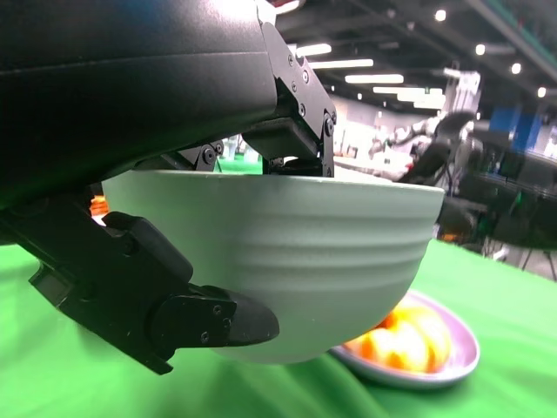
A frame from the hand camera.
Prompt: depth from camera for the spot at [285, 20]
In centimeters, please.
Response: Roughly 540.6 cm from the viewpoint.

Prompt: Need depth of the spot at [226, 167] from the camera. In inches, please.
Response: Somewhere near 40.6 in.

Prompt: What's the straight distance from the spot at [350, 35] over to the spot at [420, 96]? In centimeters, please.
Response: Straight line: 151.3 cm.

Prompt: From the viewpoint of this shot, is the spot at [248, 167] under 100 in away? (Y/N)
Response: Y

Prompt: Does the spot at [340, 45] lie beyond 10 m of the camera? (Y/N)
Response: N

